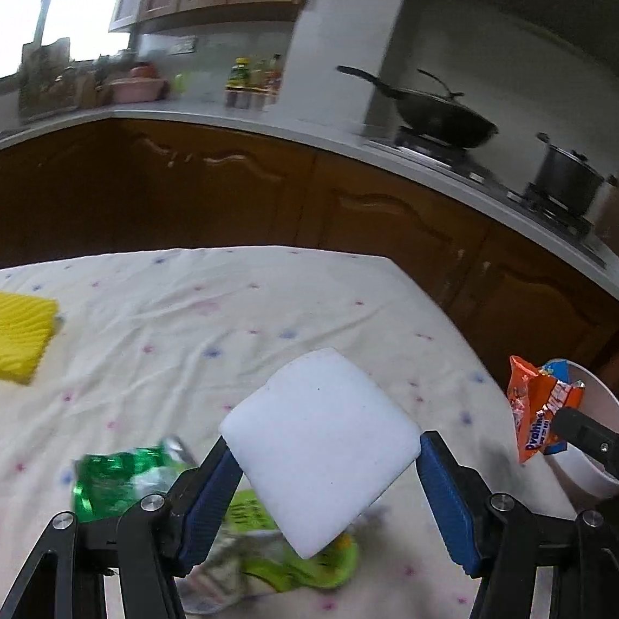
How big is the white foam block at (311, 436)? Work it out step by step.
Physical size ≈ 5.3 cm
Edges: (265, 383), (370, 504)
Apparent size = √((370 − 265)² + (504 − 383)²) = 160 px
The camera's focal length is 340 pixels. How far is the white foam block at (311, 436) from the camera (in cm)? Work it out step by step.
Distance = focal length × physical size ÷ apparent size = 340 × 5.3 ÷ 160 = 11.3 cm
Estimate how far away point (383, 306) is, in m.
0.379
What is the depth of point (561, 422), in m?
0.154
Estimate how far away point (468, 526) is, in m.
0.068
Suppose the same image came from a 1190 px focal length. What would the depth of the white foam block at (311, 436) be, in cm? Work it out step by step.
Distance = focal length × physical size ÷ apparent size = 1190 × 5.3 ÷ 160 = 39.4 cm
